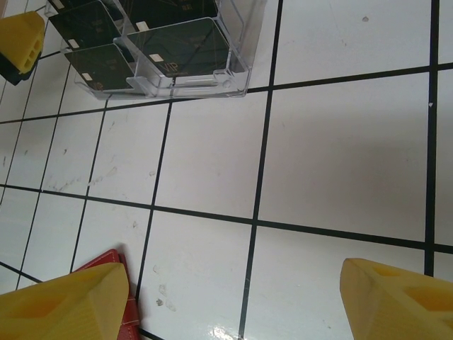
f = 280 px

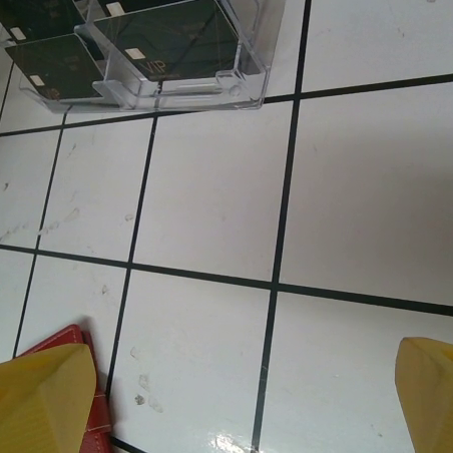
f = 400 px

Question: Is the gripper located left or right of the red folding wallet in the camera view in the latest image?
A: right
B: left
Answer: A

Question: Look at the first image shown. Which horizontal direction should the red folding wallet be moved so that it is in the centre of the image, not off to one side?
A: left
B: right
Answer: B

